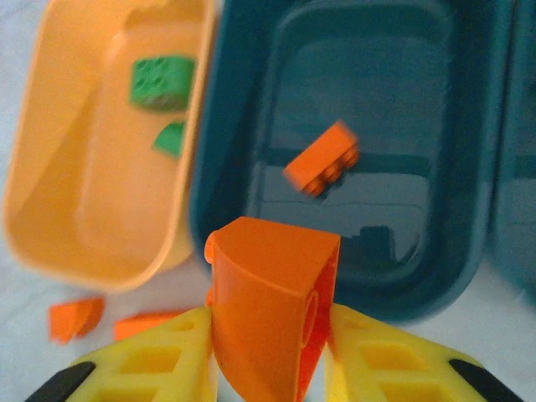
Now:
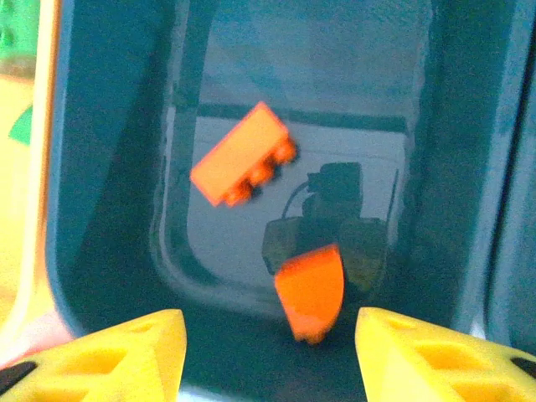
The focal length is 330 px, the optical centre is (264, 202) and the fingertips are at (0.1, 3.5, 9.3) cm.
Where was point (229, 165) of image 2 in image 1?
[313, 162]
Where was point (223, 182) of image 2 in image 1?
[308, 174]
